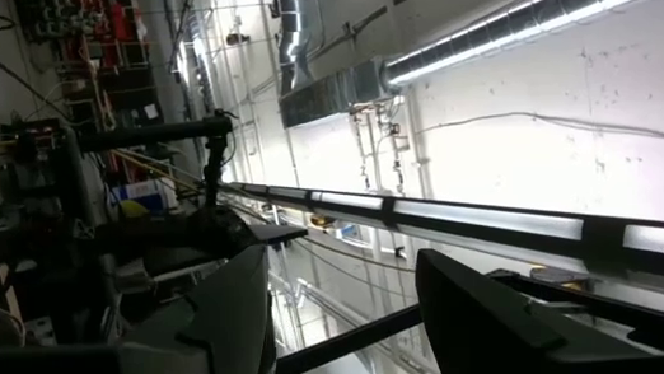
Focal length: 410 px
The point at [314, 12] vs the point at [262, 150], which is nearer the lens? I'd say the point at [314, 12].
Measure the point at [587, 117] to the point at [314, 12], straight line. About 2.61 m.
How far is the point at [61, 104] from me, looking through this camera? Maybe 4.23 m.
Estimate depth: the point at [566, 9]. About 1.64 m from the camera.
What is the distance between the camera and the point at [587, 117]? 1.95 m from the camera.
Measure how far the point at [566, 9] and the point at [262, 150] are from each other. It comes to 3.78 m.
depth from camera for the point at [289, 160] It's roughly 4.44 m from the lens.
Please report the distance between the lens and the point at [392, 38]. That's 2.99 m.
